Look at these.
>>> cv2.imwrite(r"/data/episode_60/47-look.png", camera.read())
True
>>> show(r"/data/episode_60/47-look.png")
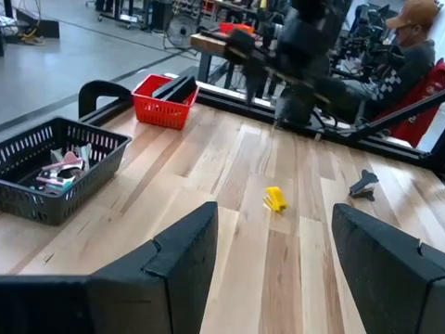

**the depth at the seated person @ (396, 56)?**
1.563 meters

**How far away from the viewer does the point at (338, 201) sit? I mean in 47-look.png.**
0.504 meters

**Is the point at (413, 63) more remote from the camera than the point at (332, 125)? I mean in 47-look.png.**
yes

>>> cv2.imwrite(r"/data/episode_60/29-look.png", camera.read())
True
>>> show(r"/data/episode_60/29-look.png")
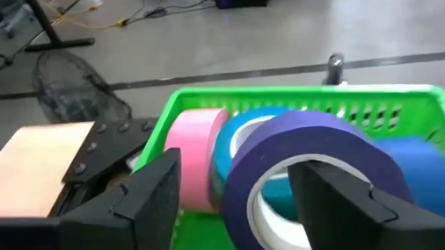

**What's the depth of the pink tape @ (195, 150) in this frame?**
0.144 meters

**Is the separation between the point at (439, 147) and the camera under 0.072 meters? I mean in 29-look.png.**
no

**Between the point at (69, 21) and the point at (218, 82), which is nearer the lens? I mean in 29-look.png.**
the point at (218, 82)

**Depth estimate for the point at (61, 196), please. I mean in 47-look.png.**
0.321 meters

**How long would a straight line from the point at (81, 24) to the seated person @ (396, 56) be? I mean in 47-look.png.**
4.543 meters

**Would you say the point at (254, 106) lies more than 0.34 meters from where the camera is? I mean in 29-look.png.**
no

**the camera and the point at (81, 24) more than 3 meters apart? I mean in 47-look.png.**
yes

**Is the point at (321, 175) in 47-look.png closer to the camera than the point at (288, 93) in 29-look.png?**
no

